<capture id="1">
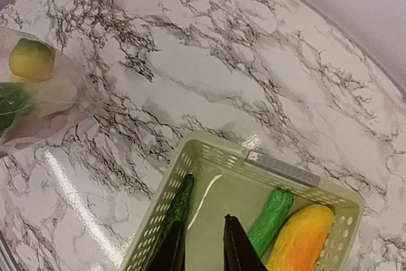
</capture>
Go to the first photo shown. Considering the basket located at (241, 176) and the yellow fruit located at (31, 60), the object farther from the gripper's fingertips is the yellow fruit.
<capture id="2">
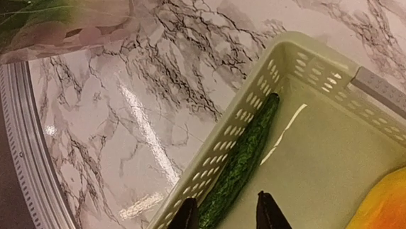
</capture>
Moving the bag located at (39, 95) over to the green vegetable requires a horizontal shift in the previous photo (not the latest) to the right.
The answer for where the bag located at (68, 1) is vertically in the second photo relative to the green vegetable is up.
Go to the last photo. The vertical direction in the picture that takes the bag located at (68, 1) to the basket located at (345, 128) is down.
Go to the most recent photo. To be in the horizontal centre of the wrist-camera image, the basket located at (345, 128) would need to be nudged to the left.
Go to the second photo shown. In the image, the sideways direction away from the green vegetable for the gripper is left.
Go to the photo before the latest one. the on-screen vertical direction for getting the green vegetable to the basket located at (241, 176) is up
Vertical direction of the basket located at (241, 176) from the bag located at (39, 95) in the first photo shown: down
